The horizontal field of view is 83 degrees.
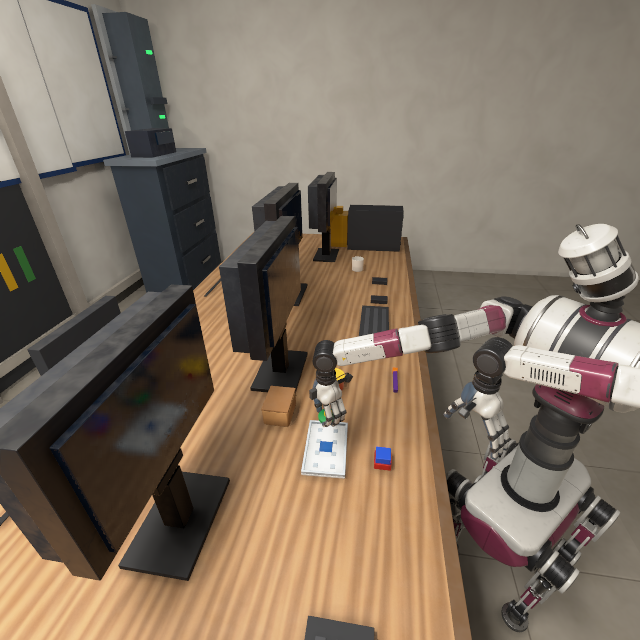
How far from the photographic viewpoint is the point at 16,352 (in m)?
2.749

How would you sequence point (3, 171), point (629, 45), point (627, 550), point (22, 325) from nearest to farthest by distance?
point (627, 550) → point (3, 171) → point (22, 325) → point (629, 45)

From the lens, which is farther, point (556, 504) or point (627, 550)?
point (627, 550)

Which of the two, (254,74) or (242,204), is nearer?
(254,74)

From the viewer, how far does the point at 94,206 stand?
349.3cm

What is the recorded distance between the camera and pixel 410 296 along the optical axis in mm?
2234

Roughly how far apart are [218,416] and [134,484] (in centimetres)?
66.4

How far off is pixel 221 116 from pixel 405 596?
448.1cm

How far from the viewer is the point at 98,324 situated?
1892 mm

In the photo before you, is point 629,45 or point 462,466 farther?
point 629,45

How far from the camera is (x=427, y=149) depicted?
3873 millimetres

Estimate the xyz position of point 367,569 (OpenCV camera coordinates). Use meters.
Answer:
(0.121, 0.637, 0.927)

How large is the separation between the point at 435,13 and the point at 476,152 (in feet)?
4.244

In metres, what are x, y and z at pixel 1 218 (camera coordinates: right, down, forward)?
(-2.257, -0.719, 2.574)

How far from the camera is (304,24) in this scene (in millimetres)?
3497

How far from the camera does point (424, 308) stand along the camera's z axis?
3705mm

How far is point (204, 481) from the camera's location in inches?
44.52

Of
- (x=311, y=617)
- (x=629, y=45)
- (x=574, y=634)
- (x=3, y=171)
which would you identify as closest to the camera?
(x=311, y=617)

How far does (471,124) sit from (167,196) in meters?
3.114

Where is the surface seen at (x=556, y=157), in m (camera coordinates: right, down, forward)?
(2.427, -1.668, 3.729)

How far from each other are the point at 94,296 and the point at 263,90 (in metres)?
2.735

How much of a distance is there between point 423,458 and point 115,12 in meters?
4.458

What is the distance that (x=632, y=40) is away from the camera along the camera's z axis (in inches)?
125.91
